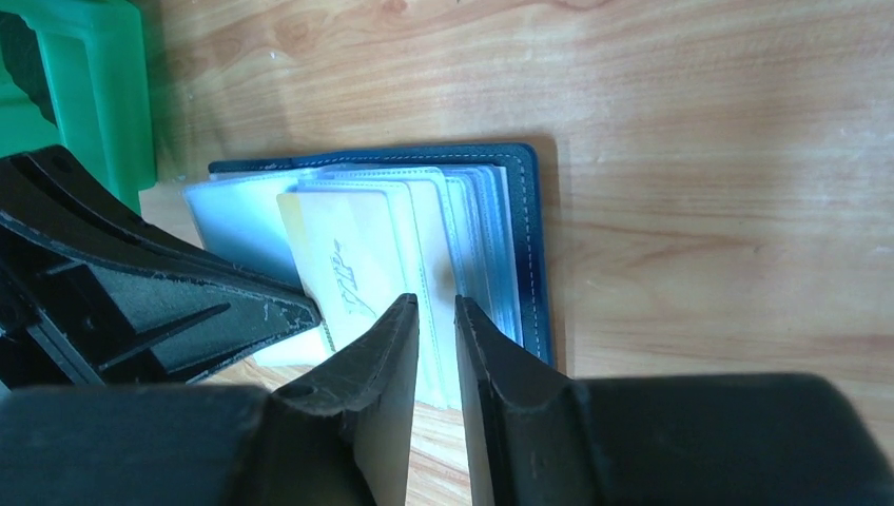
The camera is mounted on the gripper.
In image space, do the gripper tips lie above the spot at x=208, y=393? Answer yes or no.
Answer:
Yes.
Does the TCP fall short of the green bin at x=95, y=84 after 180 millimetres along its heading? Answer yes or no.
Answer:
No
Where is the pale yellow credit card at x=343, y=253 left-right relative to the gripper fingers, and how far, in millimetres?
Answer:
It comes to 31 millimetres left.
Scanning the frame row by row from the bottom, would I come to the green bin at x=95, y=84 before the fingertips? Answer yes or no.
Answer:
No.
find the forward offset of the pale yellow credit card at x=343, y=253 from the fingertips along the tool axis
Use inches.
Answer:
1.0 inches more.
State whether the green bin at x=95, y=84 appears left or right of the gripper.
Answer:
Left, no doubt.
